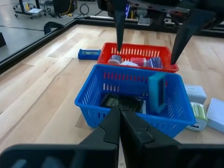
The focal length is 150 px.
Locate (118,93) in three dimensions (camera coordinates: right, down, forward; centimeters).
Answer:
(1.3, 1.8, 30.1)

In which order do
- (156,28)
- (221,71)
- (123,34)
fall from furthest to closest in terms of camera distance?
1. (156,28)
2. (123,34)
3. (221,71)

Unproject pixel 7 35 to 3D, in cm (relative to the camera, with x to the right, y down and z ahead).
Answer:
(-196.7, -91.2, 274.7)

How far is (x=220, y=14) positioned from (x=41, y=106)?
31.0cm

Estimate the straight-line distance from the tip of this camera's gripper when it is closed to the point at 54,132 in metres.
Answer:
0.158

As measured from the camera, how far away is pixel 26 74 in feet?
1.138

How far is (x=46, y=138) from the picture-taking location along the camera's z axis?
0.709 feet

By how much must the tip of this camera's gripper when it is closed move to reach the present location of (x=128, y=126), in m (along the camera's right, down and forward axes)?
(0.003, 0.002, -0.032)

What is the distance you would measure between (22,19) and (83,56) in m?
4.075

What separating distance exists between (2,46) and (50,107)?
110.04 inches

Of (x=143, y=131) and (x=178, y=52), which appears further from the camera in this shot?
(x=178, y=52)

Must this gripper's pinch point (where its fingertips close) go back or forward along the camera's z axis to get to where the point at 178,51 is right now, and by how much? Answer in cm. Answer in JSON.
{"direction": "forward", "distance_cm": 10.5}

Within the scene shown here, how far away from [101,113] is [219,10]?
0.203m

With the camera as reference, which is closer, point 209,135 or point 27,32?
point 209,135

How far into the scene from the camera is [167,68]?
1.049ft

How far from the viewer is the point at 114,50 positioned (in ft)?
1.247

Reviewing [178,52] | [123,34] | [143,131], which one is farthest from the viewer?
[123,34]

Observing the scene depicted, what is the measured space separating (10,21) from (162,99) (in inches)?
169.07

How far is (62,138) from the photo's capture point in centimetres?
21.7

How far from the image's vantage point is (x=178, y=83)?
0.822 ft

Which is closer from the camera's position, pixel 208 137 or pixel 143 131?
pixel 143 131

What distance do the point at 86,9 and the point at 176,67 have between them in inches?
179.29

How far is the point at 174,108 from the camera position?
0.244m

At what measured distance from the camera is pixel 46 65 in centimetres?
38.3

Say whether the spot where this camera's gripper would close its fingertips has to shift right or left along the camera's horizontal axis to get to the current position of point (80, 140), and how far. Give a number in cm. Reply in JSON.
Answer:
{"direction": "left", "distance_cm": 5.1}

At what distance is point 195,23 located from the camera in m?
0.209

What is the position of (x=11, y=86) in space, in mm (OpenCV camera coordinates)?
(-212, 5, 308)
